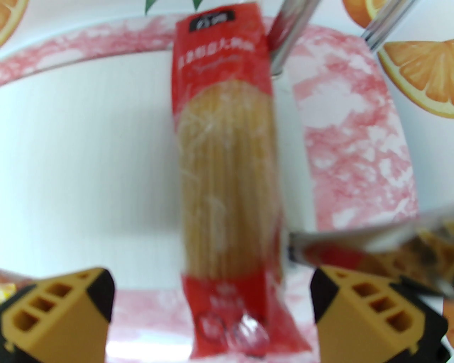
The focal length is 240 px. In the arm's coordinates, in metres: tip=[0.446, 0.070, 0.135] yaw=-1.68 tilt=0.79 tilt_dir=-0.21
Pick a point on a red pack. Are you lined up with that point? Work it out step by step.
Red pack: at (221, 79)
Going straight down, the gripper lands at: (212, 280)
Error right in the image: about 0.005 m
Error up in the image: about 0.117 m
Image right, in the arm's axes = (cos(yaw), sin(yaw)) = (cos(-1.68), sin(-1.68)) = (-0.109, -0.994)
Image up, in the arm's axes = (-sin(yaw), cos(yaw)) = (0.994, -0.109)
Move = error right * image right + error up * image up = 0.005 * (-0.109, -0.994) + 0.117 * (0.994, -0.109) = (0.116, -0.018) m
New position = tip + move = (0.446, 0.070) + (0.116, -0.018) = (0.562, 0.052) m
Length of the move = sqrt(0.116^2 + (-0.018)^2) = 0.117 m
Lined up (within 0.02 m)? 0.117 >= 0.02, so no
